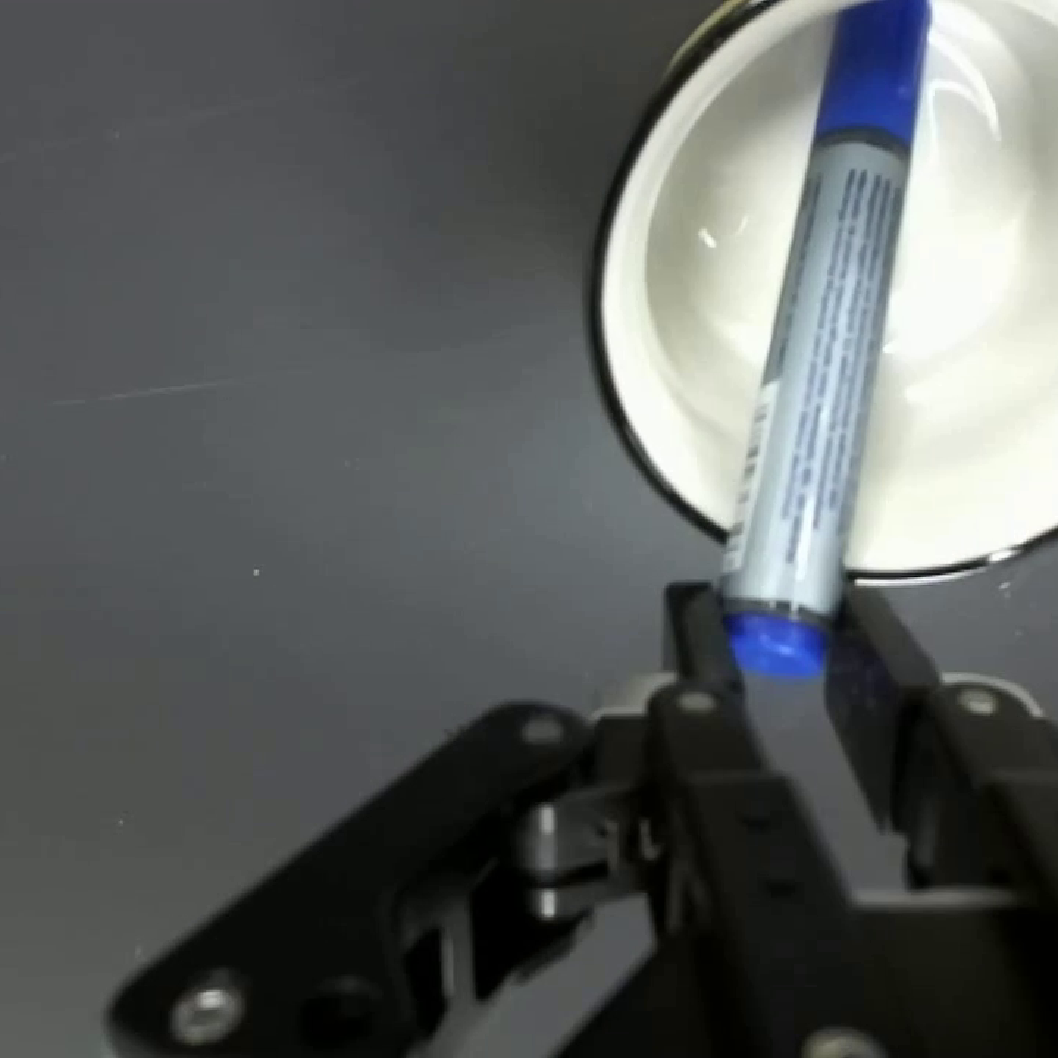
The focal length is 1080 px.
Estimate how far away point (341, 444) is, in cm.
26.8
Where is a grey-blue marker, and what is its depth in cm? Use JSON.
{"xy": [823, 354], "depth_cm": 16.1}
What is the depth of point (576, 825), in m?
0.117
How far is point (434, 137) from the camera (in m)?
0.230
